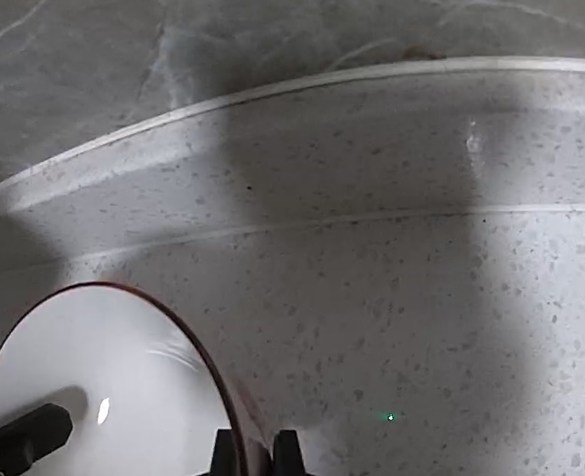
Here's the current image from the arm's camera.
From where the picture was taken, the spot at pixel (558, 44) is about 3.8 in away.
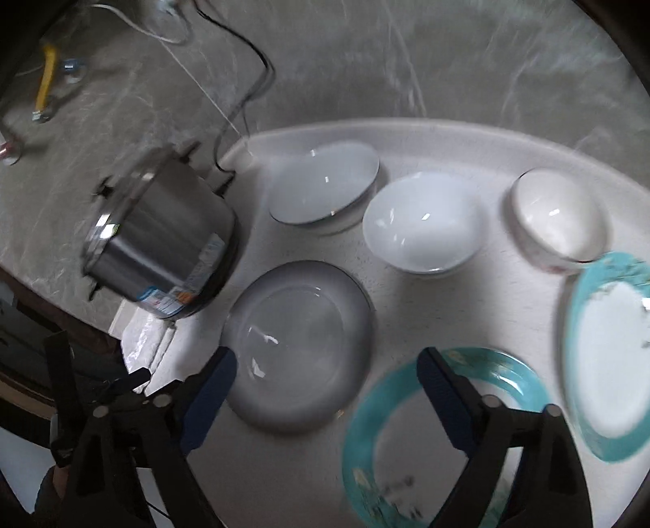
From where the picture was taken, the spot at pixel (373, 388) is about 7.9 in away.
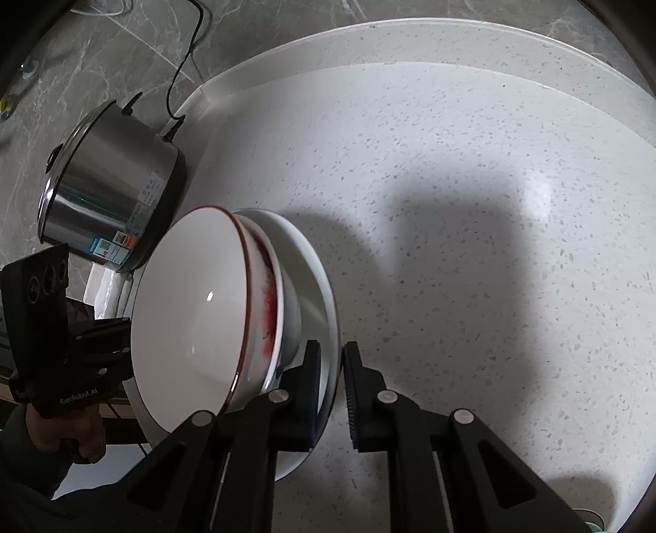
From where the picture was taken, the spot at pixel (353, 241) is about 6.8 in away.
